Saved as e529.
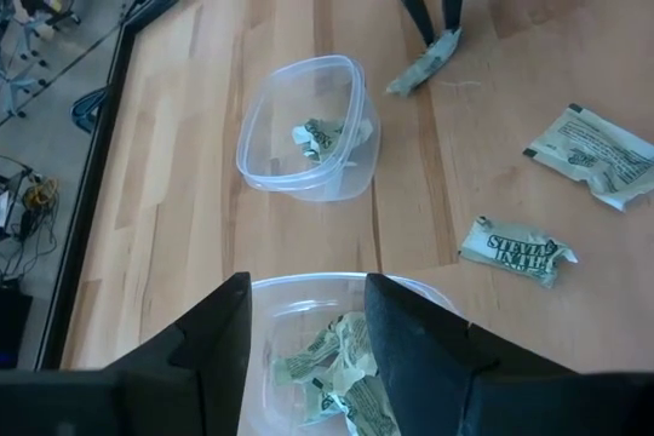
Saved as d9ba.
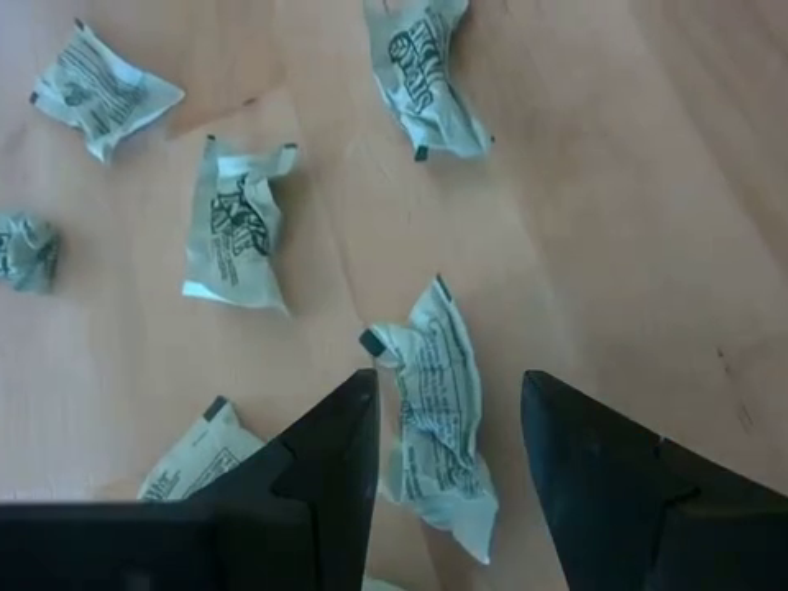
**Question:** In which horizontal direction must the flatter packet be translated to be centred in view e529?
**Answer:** Left

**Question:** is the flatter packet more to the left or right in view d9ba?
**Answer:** Left

